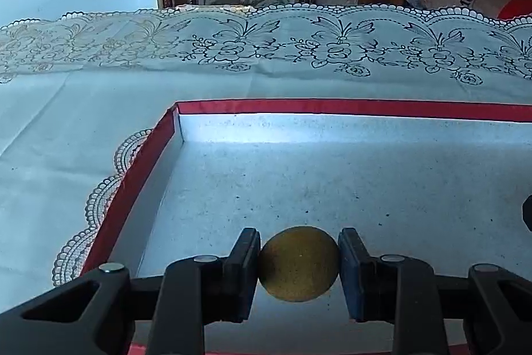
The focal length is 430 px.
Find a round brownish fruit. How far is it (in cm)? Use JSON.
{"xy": [298, 265], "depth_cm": 13.0}
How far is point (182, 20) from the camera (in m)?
0.546
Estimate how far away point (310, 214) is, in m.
0.256
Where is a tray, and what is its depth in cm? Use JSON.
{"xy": [432, 182], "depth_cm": 27.9}
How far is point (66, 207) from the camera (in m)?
0.253
